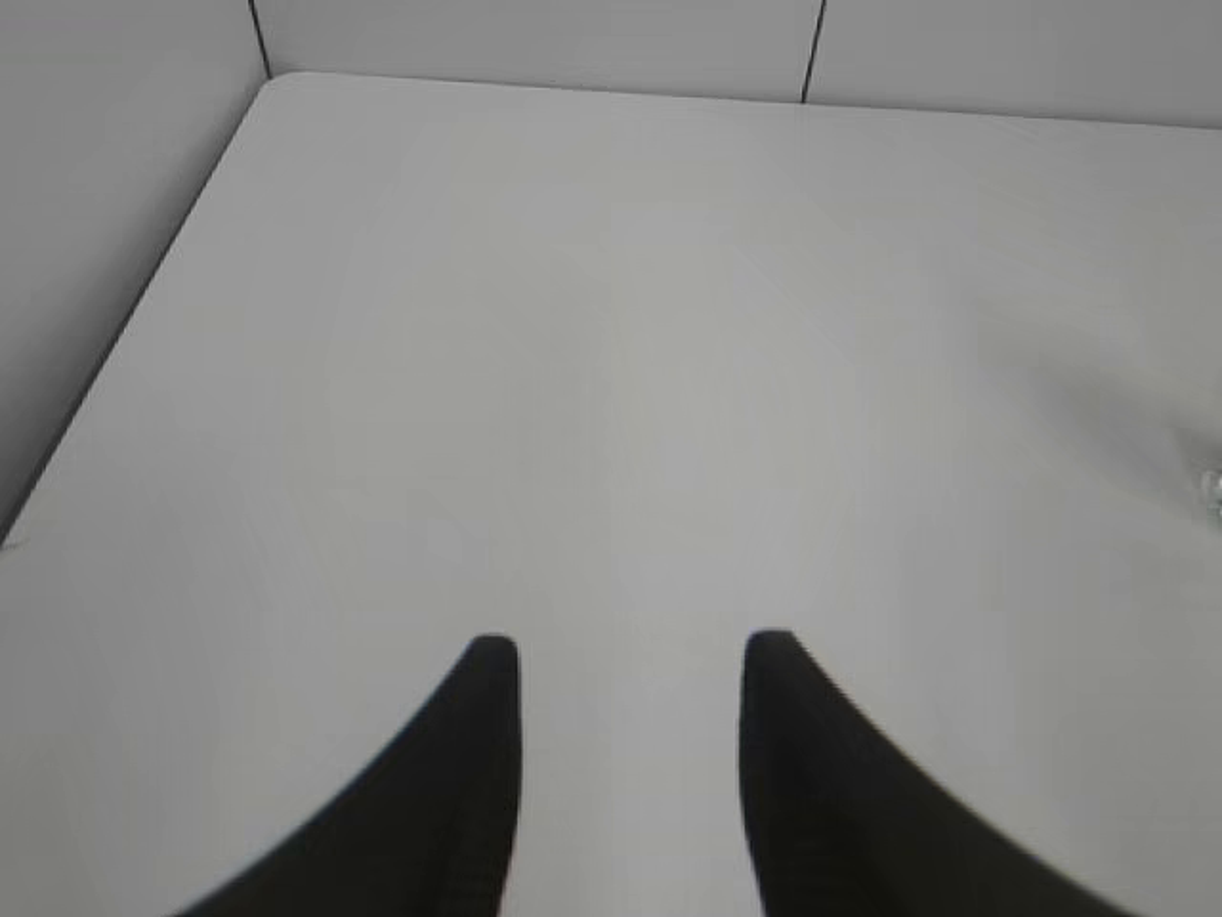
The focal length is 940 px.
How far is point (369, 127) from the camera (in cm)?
67.0
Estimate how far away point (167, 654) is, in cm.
38.0
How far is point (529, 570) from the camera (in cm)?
41.3
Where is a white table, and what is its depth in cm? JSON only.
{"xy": [631, 344], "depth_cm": 52.0}
